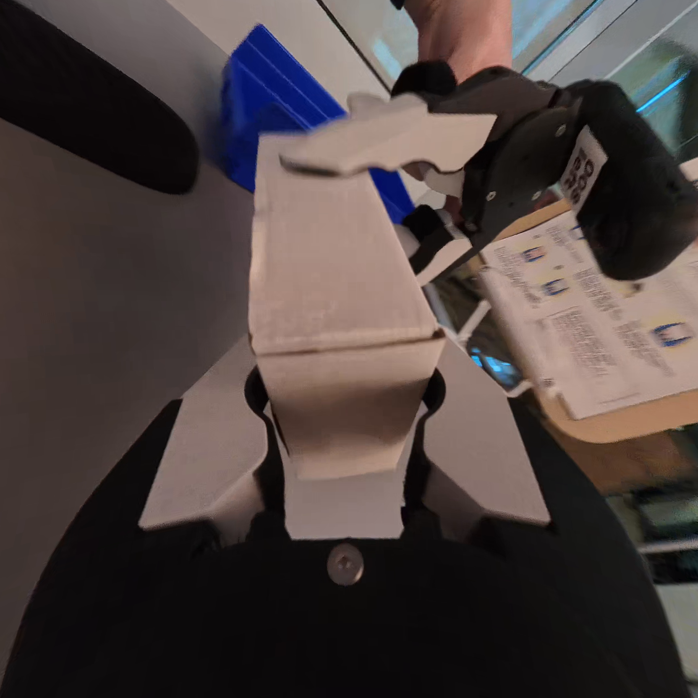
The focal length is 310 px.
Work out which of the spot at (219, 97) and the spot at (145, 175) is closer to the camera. spot at (145, 175)
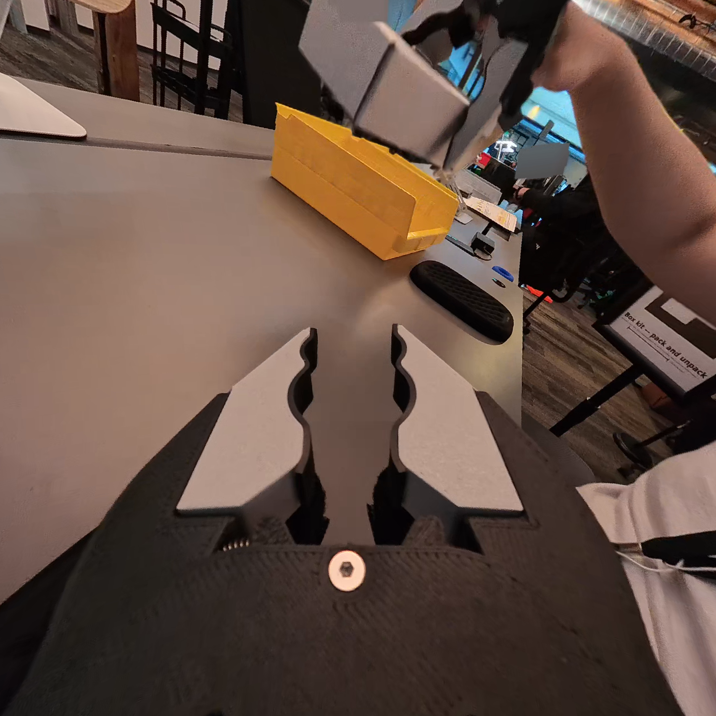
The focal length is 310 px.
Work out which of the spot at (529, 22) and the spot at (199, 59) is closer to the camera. spot at (529, 22)
